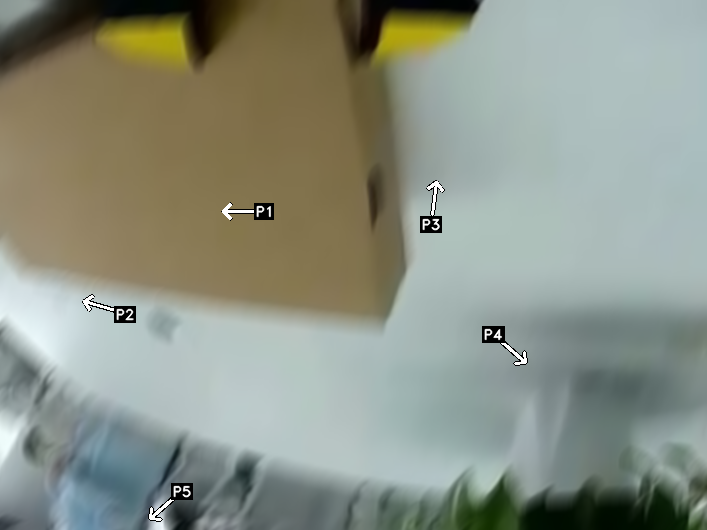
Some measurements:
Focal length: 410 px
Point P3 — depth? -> 0.241 m
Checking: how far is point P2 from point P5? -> 3.630 m
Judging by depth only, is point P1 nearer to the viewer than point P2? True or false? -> True
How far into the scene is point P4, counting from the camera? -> 0.362 m
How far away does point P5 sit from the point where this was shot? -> 2.897 m
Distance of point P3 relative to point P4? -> 0.219 m
